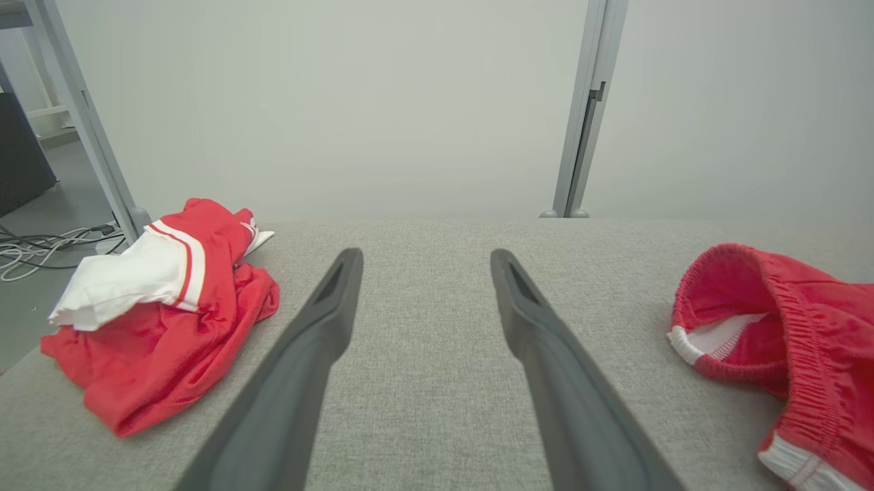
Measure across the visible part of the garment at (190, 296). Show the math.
True span ≈ 17.9 cm
Endpoints: (85, 406), (252, 232)
Span in pixels = √((252 - 85)² + (406 - 232)²) = 241 px
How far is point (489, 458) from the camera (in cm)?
17.3
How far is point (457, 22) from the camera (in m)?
0.563
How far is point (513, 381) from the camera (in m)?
0.211
